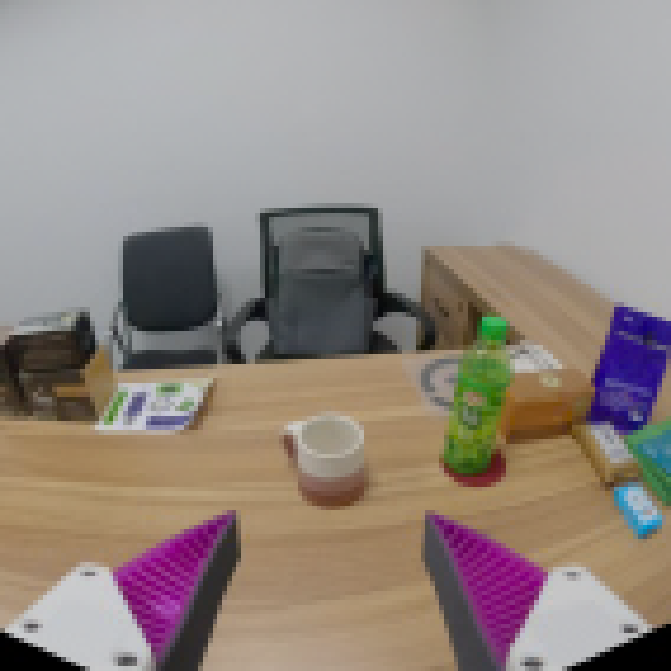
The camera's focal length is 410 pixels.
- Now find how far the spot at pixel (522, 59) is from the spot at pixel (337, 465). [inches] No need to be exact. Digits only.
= 66
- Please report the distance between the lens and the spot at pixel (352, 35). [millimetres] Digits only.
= 1355
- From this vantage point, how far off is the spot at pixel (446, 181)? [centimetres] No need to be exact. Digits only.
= 167
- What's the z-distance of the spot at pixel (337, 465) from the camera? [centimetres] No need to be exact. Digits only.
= 42
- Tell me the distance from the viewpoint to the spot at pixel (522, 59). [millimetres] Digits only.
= 1241
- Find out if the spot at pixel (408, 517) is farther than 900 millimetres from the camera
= no
